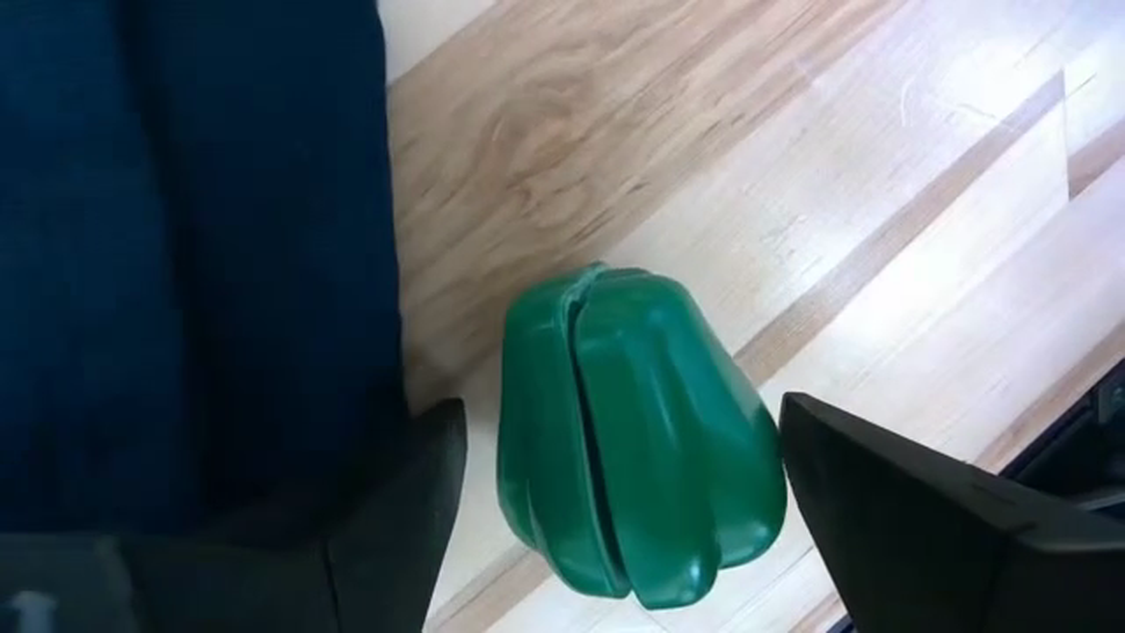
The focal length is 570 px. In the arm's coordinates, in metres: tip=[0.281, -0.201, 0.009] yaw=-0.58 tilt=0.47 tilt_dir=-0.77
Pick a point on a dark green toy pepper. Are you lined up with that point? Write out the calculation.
Dark green toy pepper: pixel (637, 447)
Spot straight below the gripper: (620, 421)
Gap right in the picture ≈ -0.008 m, ignoring height (the point only appears right of the landing spot because of the viewpoint)
Gap up in the picture ≈ 0.008 m, ignoring height (the point only appears below the landing spot because of the viewpoint)
Picture right, in the arm's axes = (cos(yaw), sin(yaw)) = (cos(-0.58), sin(-0.58)) = (0.836, -0.548)
Picture up, in the arm's axes = (-sin(yaw), cos(yaw)) = (0.548, 0.836)
Move = gap right × picture right + gap up × picture up = -0.008 × (0.836, -0.548) + 0.008 × (0.548, 0.836) = (-0.002, 0.011) m
Goal = tip + move = (0.281, -0.201) + (-0.002, 0.011) = (0.279, -0.190) m
Length of the move = √((-0.002)² + 0.011²) = 0.011 m
Lined up (within 0.02 m)? 0.011 < 0.02, so yes
